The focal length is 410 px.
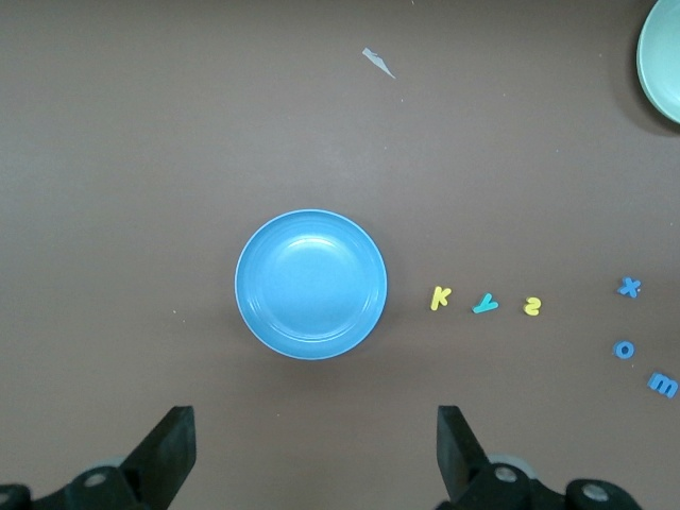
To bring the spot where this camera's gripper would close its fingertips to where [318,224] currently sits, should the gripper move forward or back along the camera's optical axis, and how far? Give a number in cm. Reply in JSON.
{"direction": "forward", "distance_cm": 37.7}

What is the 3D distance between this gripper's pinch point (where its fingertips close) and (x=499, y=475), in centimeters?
7.9

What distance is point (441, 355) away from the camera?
570mm

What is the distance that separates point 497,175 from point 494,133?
56mm

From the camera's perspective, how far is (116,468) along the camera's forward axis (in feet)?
0.363

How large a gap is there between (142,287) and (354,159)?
333mm

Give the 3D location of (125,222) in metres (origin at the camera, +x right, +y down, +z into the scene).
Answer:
(-0.291, -0.050, 0.548)

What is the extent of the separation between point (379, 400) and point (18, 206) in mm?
553

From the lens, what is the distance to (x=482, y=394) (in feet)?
1.888

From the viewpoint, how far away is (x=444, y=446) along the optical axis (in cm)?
14.0

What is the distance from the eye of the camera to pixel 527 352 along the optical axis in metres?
0.571

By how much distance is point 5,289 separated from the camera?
55.3 centimetres

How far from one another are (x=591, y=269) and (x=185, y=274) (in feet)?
1.819

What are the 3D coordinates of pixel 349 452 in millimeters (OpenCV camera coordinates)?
(8, 272, 580)

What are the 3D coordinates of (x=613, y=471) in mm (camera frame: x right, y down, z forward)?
(389, 305, 588)

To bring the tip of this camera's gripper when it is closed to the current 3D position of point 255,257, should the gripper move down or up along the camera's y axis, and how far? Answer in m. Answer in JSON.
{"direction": "up", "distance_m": 0.065}

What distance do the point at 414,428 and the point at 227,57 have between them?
0.562 metres

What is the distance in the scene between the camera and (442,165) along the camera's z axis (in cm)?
54.7

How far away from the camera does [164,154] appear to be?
1.773 ft

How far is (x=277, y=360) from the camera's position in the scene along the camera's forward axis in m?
0.567

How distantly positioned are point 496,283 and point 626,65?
1.092ft

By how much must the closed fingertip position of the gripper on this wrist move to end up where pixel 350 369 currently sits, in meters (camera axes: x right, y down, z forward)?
(0.020, 0.089, 0.405)
